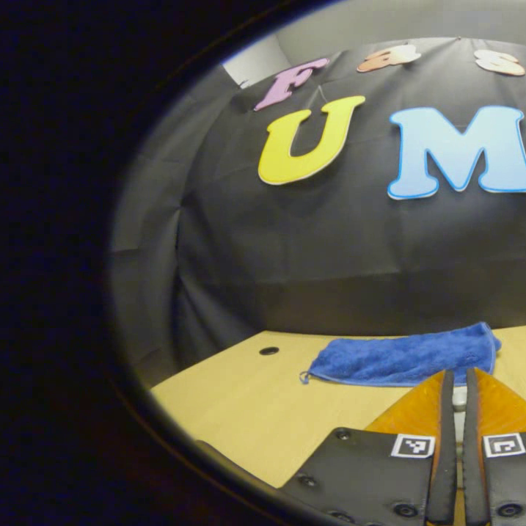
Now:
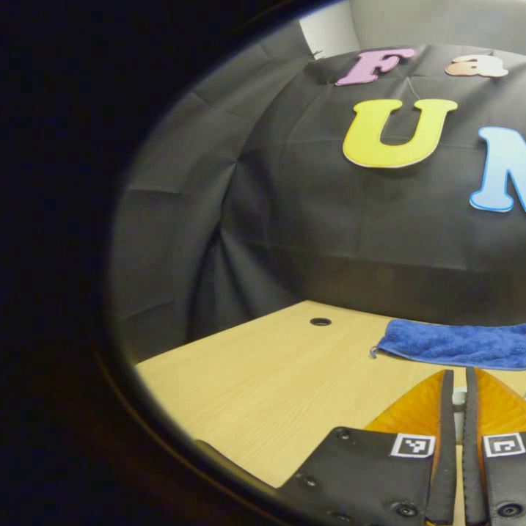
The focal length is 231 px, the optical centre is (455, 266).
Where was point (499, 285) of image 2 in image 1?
[443, 282]
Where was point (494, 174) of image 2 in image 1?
[411, 157]
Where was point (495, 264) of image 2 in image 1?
[432, 258]
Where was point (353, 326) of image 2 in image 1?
[298, 351]
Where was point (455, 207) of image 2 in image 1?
[376, 203]
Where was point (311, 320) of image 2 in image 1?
[261, 351]
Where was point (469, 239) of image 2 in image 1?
[395, 235]
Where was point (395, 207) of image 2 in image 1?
[314, 218]
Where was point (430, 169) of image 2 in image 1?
[344, 171]
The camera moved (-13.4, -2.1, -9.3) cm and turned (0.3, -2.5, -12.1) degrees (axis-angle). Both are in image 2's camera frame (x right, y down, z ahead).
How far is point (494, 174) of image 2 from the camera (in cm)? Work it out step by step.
Match in image 1: (411, 157)
Lens distortion: too large to triangulate
Depth ≈ 62.8 cm
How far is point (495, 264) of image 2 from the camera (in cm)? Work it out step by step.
Match in image 1: (432, 258)
Lens distortion: small
With the camera's turn undone = (432, 258) rotated by (-0.3, 2.5, 12.1) degrees = (444, 256)
Parallax in x = 444 − 495 = -51 px
Pixels from centre = 444 − 455 = -11 px
Depth = (focal length × move right − pixels from centre × move ahead) ÷ parallax = (231 × (-13.4) − (-11) × (-9.3)) ÷ (-51) = (-3095.4 − 102.3) ÷ (-51) = -3197.7 ÷ (-51) = 62.7 cm
